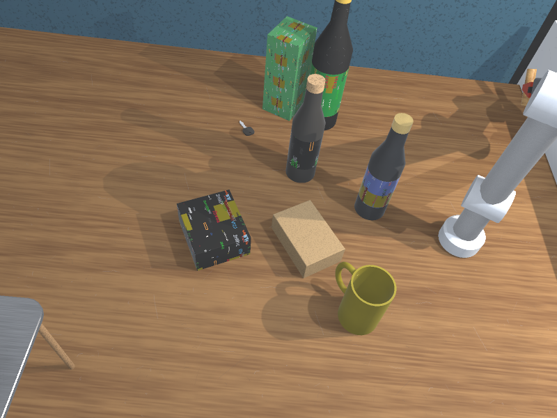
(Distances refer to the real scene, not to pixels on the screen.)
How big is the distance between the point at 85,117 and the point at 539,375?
0.982m

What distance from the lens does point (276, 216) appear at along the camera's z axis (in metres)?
0.841

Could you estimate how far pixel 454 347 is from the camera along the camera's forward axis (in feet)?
2.514

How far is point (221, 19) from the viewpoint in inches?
47.85

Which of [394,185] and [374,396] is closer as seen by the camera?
[374,396]

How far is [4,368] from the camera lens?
0.511 m

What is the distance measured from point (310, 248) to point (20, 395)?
484mm

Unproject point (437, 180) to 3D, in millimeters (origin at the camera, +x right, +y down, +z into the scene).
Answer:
(331, -59, 983)

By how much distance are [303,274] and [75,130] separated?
57.1 centimetres

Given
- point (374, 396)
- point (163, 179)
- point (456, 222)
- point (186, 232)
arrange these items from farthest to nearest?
point (163, 179)
point (456, 222)
point (186, 232)
point (374, 396)

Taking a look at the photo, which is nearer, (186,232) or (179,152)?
(186,232)

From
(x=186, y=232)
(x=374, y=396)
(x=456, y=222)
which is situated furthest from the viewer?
(x=456, y=222)

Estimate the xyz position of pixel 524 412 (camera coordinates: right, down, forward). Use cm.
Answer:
(37.1, 30.7, 71.2)

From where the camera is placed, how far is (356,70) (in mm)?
1186

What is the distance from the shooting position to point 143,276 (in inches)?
31.38

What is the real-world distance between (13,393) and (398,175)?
0.632 metres

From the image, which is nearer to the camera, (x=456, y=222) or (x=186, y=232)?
(x=186, y=232)

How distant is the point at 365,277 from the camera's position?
745 millimetres

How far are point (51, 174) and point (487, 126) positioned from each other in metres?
0.953

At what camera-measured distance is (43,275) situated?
30.87 inches

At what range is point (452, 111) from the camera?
112.0cm

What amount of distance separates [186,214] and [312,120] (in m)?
0.274

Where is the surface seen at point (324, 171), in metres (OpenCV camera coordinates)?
(0.095, -0.077, 0.973)
